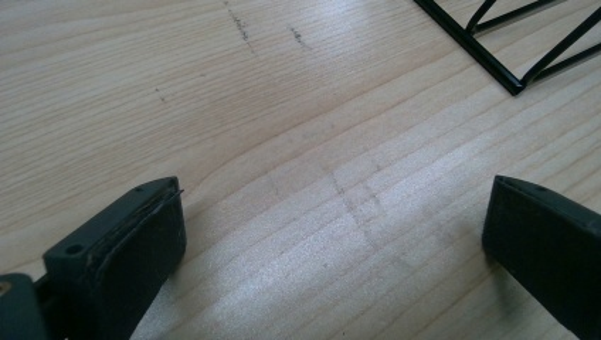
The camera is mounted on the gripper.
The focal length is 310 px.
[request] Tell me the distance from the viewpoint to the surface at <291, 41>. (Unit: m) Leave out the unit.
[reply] 0.137
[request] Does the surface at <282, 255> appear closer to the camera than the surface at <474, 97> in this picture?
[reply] yes
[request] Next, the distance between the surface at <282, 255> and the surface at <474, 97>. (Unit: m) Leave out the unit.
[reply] 0.097
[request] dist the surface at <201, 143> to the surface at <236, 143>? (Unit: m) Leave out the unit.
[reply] 0.013
